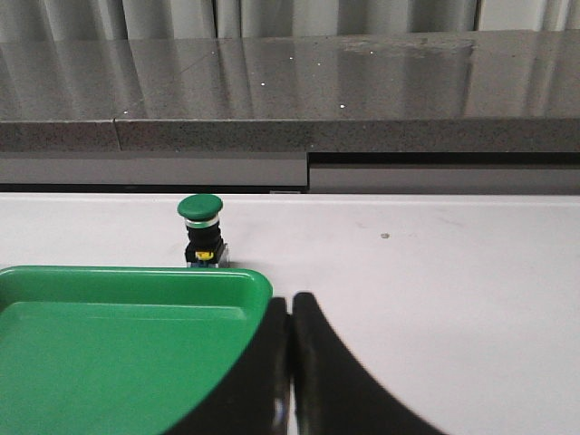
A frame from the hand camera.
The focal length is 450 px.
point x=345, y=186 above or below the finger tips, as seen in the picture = above
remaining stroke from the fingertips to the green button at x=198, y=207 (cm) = 25.3
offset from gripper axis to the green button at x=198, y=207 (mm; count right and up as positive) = -80, -62
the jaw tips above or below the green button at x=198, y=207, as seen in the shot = below
